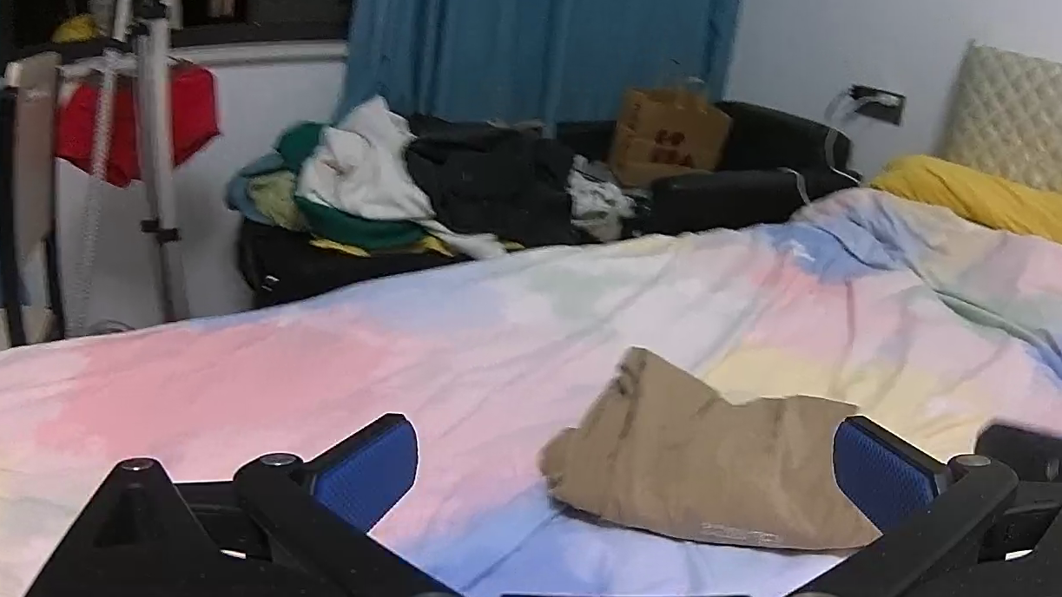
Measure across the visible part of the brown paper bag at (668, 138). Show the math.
Real size ≈ 34.5 cm
Edge pixels: (617, 125), (723, 153)
Size in the image = √((723 - 617)² + (153 - 125)²) = 110 px
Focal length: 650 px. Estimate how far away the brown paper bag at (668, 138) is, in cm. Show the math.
Depth = focal length · real size / size in the image = 650 · 34.5 / 110 = 203.9 cm
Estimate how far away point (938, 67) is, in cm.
163.3
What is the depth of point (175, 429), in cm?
49.4
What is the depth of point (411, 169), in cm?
139.1
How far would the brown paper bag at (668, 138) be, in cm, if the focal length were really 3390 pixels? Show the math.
Depth = focal length · real size / size in the image = 3390 · 34.5 / 110 = 1063.2 cm
